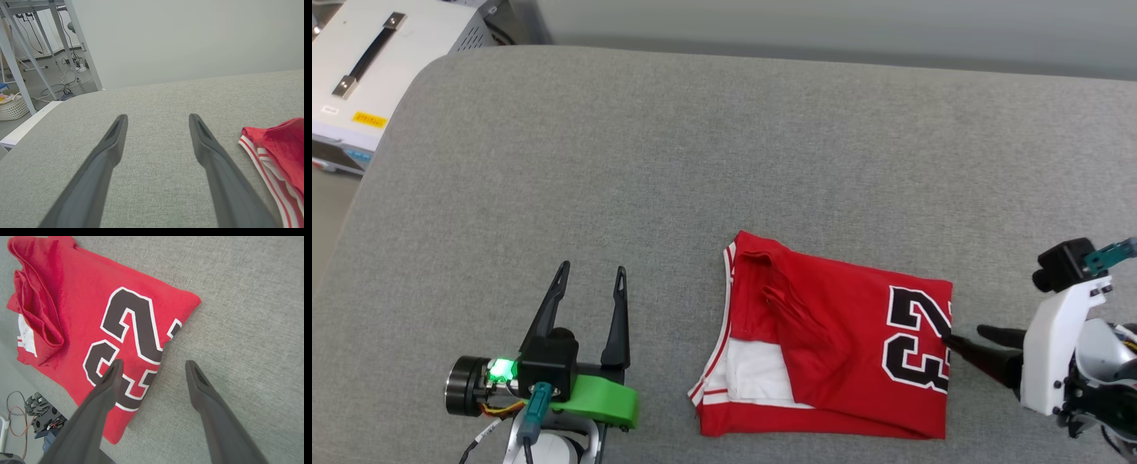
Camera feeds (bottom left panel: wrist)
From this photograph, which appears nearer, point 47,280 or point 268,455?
point 268,455

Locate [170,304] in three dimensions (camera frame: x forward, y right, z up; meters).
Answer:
(0.122, 0.015, 0.035)

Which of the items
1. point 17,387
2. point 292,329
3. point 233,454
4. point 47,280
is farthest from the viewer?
point 17,387

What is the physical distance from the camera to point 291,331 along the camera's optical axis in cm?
11.2

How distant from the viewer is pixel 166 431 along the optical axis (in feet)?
0.499

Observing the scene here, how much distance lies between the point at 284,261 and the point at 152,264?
109mm

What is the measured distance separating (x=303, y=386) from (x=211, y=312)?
3.35 inches

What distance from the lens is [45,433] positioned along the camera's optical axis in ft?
1.681

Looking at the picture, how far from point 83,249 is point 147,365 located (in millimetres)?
161

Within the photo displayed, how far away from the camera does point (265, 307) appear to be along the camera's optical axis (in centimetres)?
11.8

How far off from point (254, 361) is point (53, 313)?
0.197 m

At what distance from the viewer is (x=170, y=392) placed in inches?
5.82

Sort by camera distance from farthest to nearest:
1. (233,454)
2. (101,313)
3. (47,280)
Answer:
(47,280) > (101,313) > (233,454)

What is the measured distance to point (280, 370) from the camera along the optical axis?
4.51 inches

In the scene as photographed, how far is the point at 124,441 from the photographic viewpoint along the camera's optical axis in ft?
0.578

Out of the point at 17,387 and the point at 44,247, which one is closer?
the point at 44,247

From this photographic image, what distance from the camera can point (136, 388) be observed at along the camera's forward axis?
0.131 meters

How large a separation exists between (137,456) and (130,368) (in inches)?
4.37

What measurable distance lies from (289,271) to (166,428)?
0.166m

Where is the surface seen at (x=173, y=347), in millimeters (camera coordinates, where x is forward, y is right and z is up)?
(145, 20, 2)

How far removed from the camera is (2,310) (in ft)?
0.940

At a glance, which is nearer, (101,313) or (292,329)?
(292,329)

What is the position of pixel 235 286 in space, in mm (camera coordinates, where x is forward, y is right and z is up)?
(126, 67, 51)
